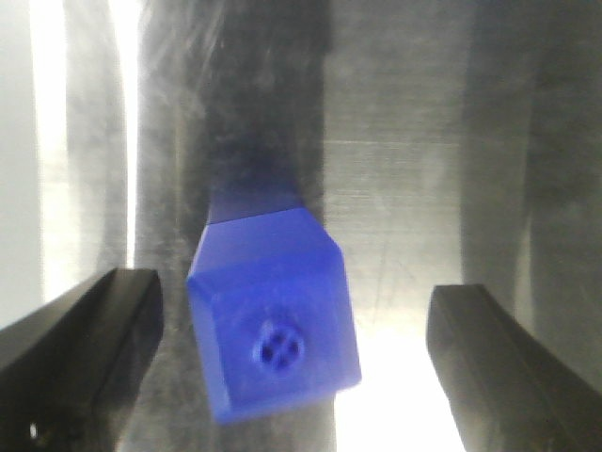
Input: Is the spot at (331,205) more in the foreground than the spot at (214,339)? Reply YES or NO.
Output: NO
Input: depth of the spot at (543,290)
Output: 215 mm
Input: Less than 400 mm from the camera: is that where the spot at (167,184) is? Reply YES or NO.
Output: YES
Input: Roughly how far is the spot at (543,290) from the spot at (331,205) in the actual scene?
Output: 107 mm
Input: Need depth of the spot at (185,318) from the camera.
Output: 195 mm
